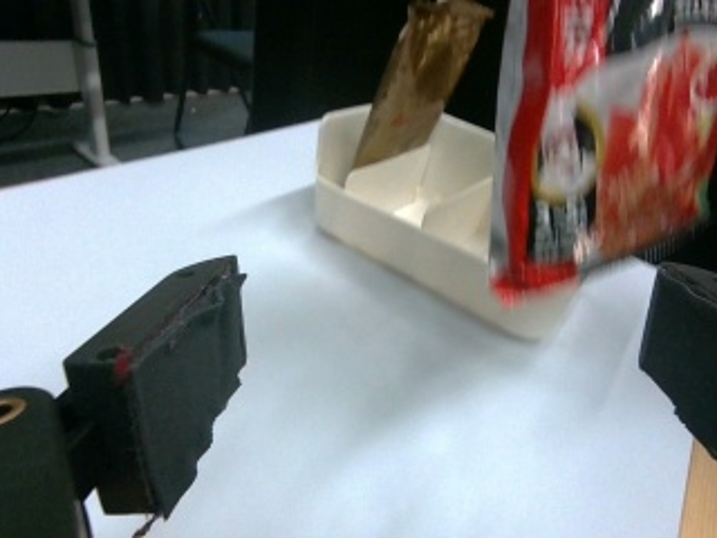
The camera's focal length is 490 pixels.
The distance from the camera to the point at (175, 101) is two hundred thirty-nine centimetres.
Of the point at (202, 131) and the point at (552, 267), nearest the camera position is the point at (552, 267).
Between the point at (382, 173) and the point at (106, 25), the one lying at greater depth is the point at (106, 25).
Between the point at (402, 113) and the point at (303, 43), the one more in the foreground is the point at (402, 113).
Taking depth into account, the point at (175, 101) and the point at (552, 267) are two hundred fifty-two centimetres apart.
